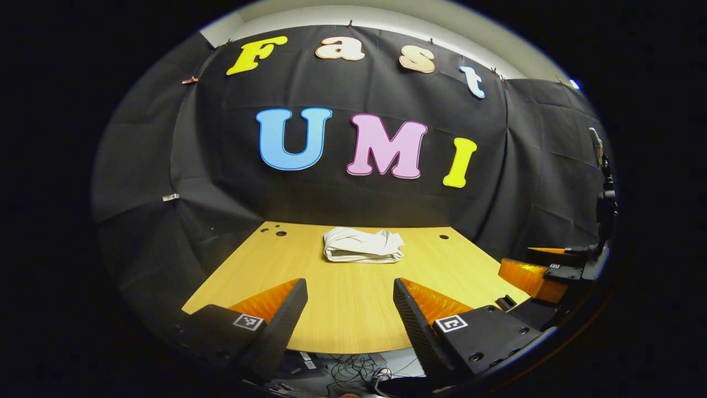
What distance separates the spot at (392, 129) from the camera?

Approximately 712 mm.

Am I right that the spot at (326, 69) is closer to the camera than the spot at (283, 291), or not? Return a boolean.

false

Please report the distance between the lens and the spot at (315, 268).

Maybe 555 mm.

Please tell me the depth of the spot at (367, 169) as seen from the camera.

About 771 mm.

Tell me the distance between the camera and the spot at (333, 176).

The spot at (333, 176) sits about 782 mm away.

Is the gap between the camera and the spot at (458, 251) smaller than 390 mm? Return a boolean.

false

